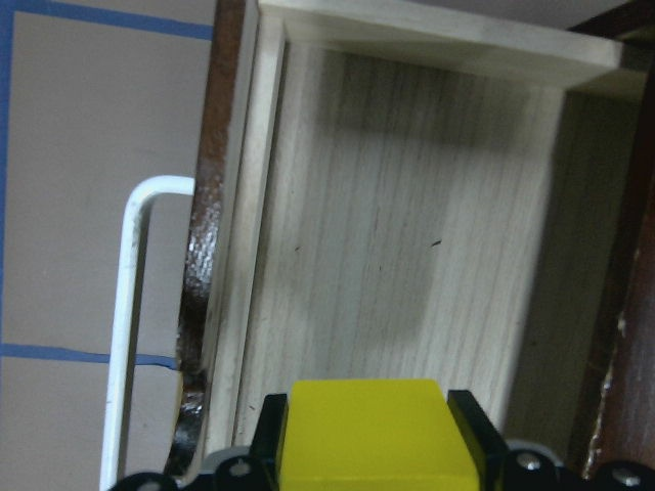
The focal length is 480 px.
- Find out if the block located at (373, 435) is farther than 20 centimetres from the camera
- no
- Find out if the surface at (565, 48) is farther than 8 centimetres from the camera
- yes
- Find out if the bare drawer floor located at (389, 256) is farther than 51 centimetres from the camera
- no
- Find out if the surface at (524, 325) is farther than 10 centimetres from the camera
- yes
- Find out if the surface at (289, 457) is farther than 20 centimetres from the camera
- no
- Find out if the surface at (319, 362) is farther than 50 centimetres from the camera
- no
